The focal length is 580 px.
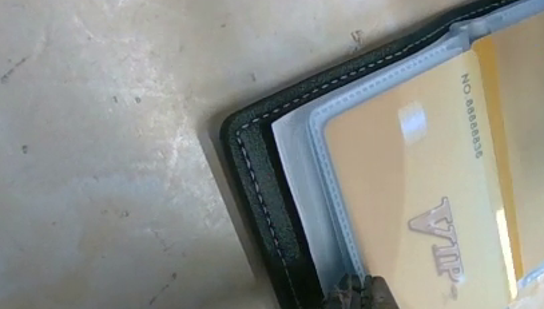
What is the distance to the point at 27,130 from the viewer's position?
0.365 feet

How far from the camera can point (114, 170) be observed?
120 mm

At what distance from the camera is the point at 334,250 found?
14.3 cm

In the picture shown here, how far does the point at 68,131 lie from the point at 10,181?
1.3 centimetres

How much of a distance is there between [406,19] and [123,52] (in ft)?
0.261

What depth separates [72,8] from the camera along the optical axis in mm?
114

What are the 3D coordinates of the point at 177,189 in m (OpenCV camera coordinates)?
(-0.020, 0.008, 0.128)

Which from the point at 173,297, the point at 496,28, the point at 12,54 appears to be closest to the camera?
the point at 12,54

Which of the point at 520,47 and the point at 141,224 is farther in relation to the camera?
the point at 520,47

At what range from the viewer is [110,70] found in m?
0.118

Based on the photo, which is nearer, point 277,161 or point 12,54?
point 12,54

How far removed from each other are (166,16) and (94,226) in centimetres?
4.4

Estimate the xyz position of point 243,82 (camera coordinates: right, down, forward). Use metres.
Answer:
(-0.006, -0.016, 0.134)

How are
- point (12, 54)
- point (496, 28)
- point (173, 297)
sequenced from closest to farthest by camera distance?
point (12, 54), point (173, 297), point (496, 28)

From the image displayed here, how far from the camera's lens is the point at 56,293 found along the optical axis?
0.380 ft

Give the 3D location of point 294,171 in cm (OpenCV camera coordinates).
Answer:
(0.6, 0.4, 13.4)

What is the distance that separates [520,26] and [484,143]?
37mm

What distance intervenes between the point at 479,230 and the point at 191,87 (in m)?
0.096

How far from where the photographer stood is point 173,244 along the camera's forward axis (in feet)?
0.421

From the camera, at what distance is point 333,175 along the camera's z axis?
138 mm

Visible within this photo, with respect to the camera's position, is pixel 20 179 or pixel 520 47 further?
pixel 520 47

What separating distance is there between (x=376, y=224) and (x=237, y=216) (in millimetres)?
36

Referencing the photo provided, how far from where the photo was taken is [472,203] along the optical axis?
165 millimetres
